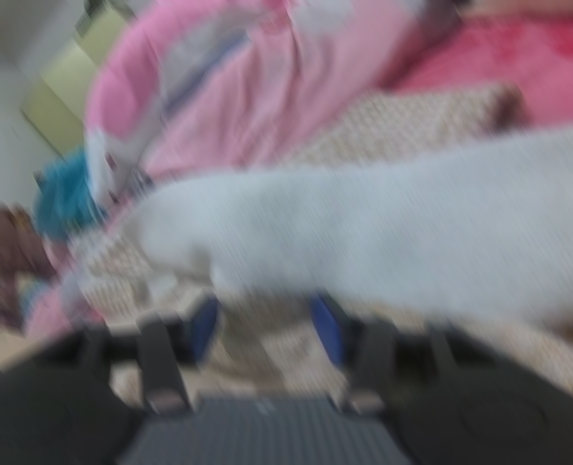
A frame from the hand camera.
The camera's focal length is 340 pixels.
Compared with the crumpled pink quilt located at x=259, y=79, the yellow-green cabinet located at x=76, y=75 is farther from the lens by 1331 mm.
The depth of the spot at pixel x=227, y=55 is 579 mm.
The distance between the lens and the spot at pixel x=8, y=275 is 1035 mm.
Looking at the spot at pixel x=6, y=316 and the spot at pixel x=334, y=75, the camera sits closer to the spot at pixel x=334, y=75.
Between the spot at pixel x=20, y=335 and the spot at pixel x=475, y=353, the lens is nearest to the spot at pixel x=475, y=353.
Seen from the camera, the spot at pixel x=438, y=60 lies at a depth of 377 mm.
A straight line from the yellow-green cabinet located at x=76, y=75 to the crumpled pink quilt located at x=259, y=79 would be 2113 mm long.
